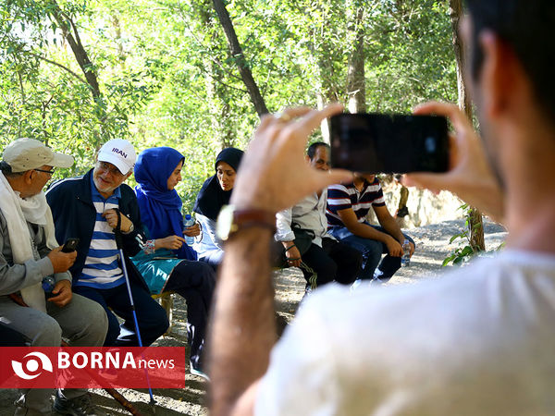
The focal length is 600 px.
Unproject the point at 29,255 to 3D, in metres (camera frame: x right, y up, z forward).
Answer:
(-1.50, -0.29, 3.64)

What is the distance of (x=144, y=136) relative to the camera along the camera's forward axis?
17156mm

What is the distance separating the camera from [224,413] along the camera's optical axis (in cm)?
83

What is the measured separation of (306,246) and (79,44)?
6.06 m

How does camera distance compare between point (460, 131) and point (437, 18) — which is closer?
point (460, 131)

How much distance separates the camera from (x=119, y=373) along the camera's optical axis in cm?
446

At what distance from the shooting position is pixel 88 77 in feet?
30.7

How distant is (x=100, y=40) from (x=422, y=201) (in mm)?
8133

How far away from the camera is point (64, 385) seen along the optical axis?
386 centimetres

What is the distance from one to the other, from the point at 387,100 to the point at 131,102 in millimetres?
7021

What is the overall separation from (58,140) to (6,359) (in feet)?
13.7

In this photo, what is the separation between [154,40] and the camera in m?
13.8

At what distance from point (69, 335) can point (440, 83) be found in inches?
413

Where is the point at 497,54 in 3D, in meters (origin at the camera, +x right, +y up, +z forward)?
(0.26, 0.18, 0.70)

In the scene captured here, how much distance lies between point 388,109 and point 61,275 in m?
11.2

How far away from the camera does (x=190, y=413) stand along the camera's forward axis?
4.04 m

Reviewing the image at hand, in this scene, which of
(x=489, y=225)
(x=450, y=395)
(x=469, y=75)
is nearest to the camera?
(x=450, y=395)

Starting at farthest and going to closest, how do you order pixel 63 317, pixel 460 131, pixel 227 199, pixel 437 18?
1. pixel 437 18
2. pixel 227 199
3. pixel 63 317
4. pixel 460 131

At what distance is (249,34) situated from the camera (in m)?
10.9

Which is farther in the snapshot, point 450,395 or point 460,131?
point 460,131

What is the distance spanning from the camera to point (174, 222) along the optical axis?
5074 mm

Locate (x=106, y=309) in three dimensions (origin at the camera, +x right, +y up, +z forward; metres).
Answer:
(-1.17, -0.70, 4.14)

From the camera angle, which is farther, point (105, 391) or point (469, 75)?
point (105, 391)
